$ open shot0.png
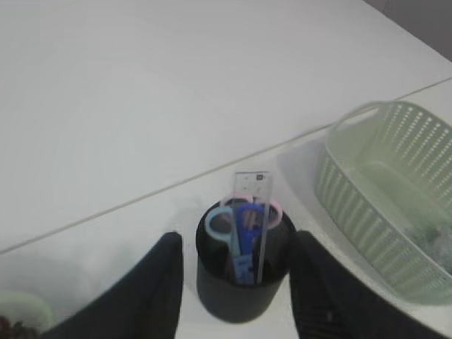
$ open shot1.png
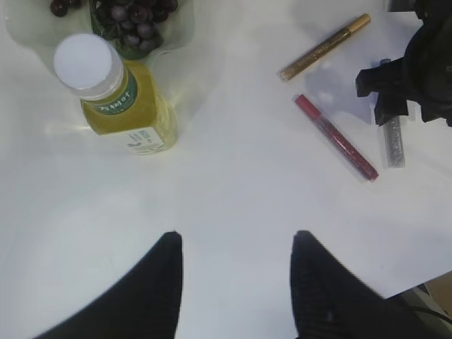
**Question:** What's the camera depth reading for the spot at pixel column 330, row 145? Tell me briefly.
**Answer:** Its depth is about 43.3 cm.

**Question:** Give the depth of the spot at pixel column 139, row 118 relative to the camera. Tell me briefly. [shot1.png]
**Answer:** About 29.9 cm from the camera.

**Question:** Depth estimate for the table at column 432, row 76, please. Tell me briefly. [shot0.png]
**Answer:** It's about 61.2 cm away.

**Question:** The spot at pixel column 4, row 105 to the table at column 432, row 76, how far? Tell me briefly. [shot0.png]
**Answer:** They're about 65.9 cm apart.

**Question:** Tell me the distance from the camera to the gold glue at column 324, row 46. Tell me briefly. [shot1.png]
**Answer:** Roughly 43.4 cm.

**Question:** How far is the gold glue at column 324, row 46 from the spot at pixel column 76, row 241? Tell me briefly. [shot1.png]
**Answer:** Somewhere around 36.8 cm.

